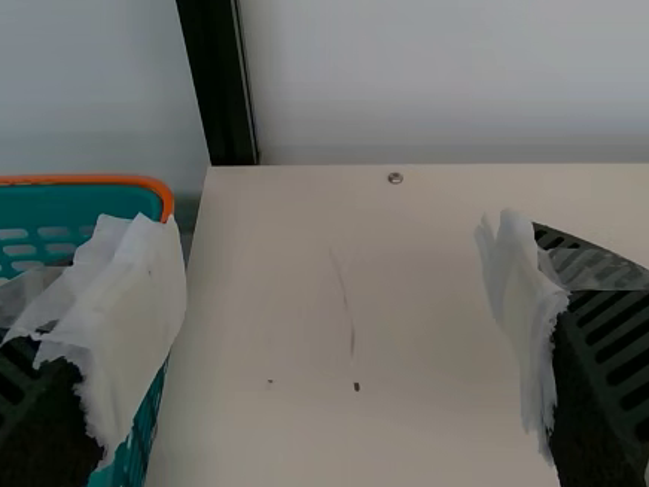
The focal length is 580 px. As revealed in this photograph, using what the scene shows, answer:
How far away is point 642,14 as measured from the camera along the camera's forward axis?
48.2cm

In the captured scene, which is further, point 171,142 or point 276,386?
point 171,142

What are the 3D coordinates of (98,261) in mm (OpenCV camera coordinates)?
(-42, 3, 112)

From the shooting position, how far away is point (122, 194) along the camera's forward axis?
0.468m

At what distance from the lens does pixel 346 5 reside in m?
0.487

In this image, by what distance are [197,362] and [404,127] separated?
303 mm

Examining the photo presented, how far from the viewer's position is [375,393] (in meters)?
0.393

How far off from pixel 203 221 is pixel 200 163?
130mm

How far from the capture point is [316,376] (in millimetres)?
403

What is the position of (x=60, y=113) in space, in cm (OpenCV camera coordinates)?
(-25.1, -12.4, 57.5)

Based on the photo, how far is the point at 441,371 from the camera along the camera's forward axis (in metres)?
0.402

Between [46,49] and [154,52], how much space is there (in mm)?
93

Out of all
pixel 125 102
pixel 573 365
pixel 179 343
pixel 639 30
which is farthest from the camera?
pixel 125 102

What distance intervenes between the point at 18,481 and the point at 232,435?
0.309m

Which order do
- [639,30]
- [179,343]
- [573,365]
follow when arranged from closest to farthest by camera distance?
[573,365], [179,343], [639,30]

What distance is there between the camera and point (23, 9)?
1.648ft

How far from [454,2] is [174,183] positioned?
339mm

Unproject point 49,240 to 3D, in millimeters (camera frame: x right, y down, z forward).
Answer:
(-230, -3, 508)

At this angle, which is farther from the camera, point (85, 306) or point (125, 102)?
point (125, 102)

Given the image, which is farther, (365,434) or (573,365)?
(365,434)

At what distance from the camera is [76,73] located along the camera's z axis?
21.39 inches

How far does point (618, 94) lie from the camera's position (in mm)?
538

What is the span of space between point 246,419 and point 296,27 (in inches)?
12.75
